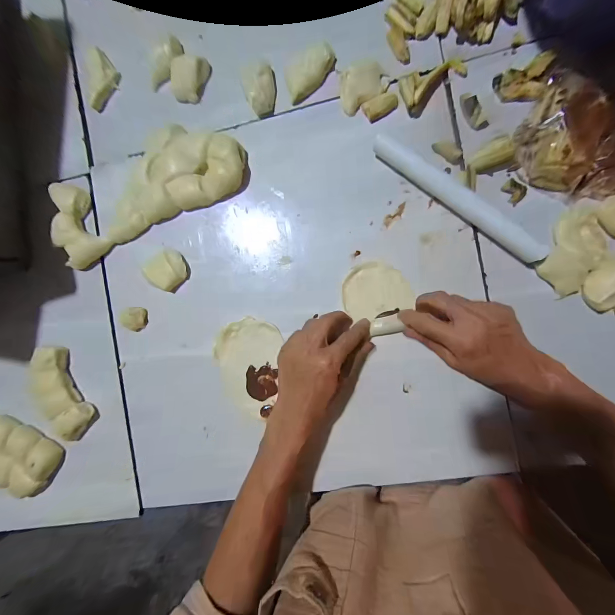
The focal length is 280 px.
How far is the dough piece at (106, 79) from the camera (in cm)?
39.3
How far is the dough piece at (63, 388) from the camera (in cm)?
38.9
